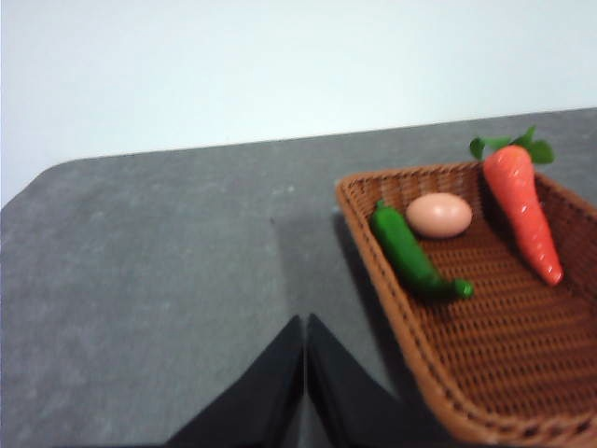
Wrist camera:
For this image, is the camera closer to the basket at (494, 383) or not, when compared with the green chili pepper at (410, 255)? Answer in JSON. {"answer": true}
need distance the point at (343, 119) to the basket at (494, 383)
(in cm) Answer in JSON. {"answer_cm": 54.6}
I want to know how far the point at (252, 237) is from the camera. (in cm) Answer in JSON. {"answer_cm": 45.3}
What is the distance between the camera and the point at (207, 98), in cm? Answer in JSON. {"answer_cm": 68.0}
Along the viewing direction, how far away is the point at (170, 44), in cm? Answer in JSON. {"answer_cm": 63.6}
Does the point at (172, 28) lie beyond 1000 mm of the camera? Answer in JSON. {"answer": false}
